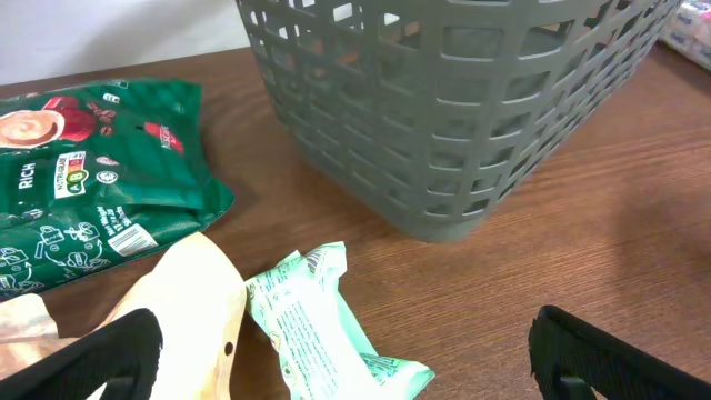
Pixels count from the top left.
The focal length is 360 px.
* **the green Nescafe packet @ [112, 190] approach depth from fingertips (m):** 0.153
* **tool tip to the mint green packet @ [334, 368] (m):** 0.098
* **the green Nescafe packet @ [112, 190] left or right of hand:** left
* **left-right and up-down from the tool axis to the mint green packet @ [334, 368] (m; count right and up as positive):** [-0.010, -0.082]
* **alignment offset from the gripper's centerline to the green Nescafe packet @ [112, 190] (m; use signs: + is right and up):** [-0.168, -0.030]
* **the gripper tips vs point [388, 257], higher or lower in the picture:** lower
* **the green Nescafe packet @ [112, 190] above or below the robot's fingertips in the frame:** above
